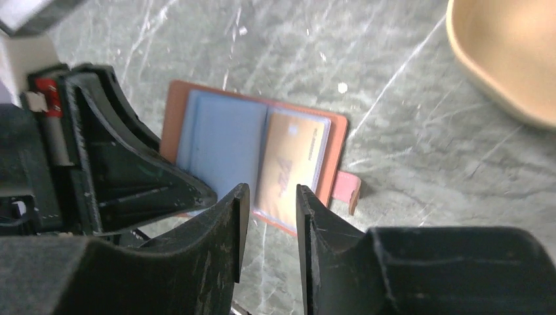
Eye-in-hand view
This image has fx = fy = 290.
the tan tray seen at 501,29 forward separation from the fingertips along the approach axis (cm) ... 7.5
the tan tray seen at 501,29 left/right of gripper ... right
